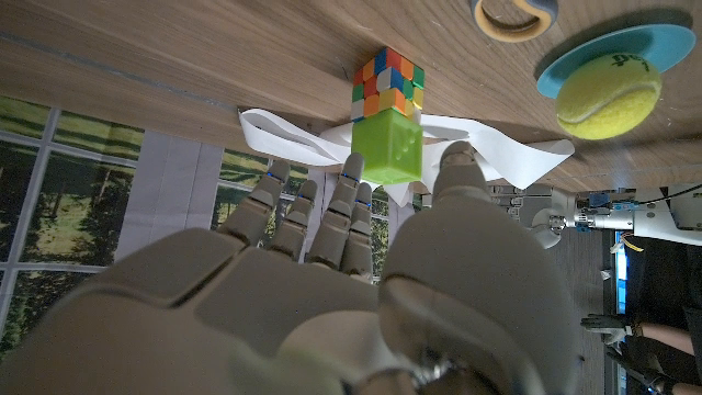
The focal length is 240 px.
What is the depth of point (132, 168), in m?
0.512
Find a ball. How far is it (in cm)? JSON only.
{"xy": [610, 91], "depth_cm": 19.8}
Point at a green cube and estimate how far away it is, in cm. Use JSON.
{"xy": [386, 137], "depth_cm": 22.8}
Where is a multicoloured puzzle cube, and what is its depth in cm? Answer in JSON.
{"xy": [388, 81], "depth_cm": 22.9}
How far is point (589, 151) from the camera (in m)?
0.453
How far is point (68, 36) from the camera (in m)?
0.252
